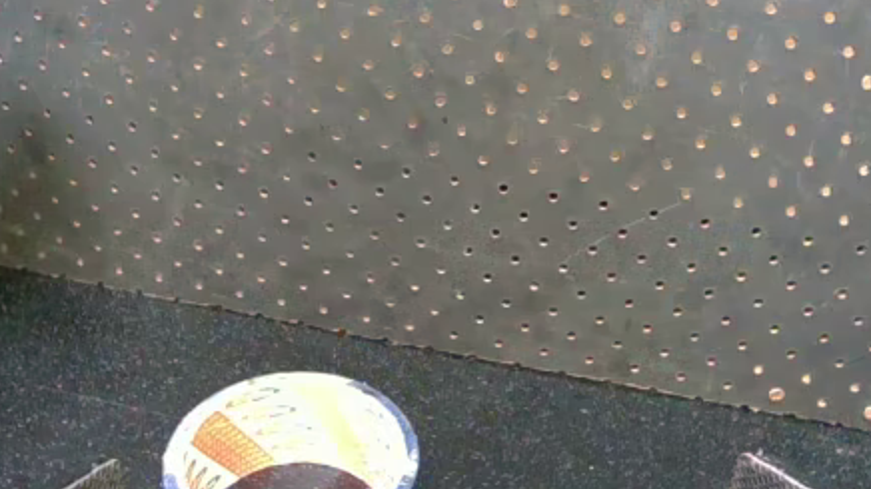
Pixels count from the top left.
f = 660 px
If the blue tape roll at (x=290, y=488) were moved to the opposite side of the gripper, would it then be to the left of the gripper from the camera's view?
a) yes
b) no

b

If you stood in front of the camera, facing it, which way, right or left, would you turn your head to look straight at the pegboard at (x=696, y=200)?
a) left
b) right

a

